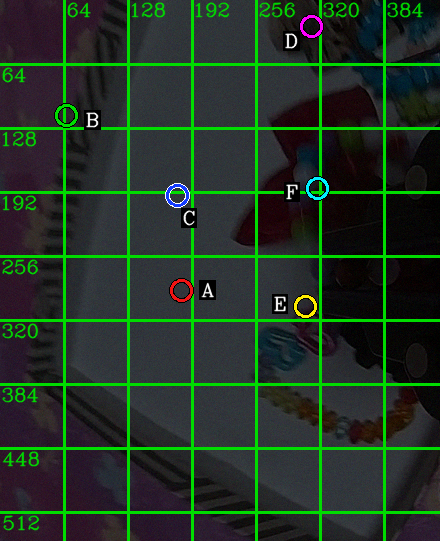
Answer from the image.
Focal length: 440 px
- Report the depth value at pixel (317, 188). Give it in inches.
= 6.3
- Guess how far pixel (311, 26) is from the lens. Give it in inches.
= 6.8
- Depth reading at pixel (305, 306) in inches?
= 7.5
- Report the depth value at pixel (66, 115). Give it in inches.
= 11.1
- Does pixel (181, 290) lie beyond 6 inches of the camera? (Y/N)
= Y
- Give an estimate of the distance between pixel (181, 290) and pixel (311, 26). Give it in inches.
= 5.8
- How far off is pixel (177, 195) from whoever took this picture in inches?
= 9.1
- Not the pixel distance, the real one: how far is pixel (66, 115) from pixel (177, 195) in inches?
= 4.8
